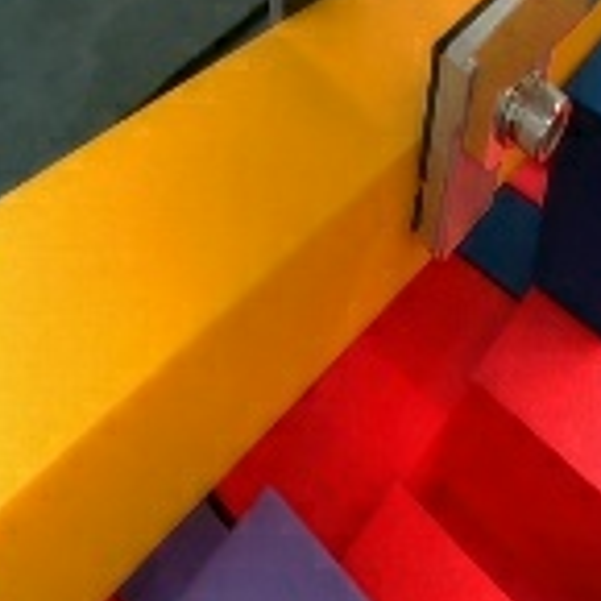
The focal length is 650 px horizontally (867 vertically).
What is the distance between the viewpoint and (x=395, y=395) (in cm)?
20.4

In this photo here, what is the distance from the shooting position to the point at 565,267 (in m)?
0.189

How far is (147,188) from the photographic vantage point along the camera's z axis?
111 millimetres

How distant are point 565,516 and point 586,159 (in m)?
0.078

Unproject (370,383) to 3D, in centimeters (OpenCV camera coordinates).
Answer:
(2.3, 2.0, 20.7)

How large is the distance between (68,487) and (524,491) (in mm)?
147

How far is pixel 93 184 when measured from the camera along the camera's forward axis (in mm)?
111

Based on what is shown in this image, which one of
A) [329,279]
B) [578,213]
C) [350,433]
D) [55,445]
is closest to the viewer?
[55,445]

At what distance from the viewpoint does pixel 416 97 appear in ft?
0.402

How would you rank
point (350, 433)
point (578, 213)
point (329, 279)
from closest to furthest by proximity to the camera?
1. point (329, 279)
2. point (578, 213)
3. point (350, 433)

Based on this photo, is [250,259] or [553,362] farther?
[553,362]

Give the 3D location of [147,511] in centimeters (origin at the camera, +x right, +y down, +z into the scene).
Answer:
(-2.5, 2.6, 11.0)

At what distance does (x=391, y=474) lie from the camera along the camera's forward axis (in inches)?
7.53

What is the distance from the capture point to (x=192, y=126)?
11.8 cm

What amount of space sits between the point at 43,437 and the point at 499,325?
15.9 cm

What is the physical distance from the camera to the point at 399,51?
13.0cm

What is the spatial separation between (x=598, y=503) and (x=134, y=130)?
0.458 ft

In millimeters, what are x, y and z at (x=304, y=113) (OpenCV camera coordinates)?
(1, -26, 120)

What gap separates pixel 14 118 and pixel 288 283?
10.43 inches

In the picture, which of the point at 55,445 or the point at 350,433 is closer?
the point at 55,445

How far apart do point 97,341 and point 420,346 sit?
135mm

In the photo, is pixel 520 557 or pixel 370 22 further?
pixel 520 557

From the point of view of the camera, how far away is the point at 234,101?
0.122 metres
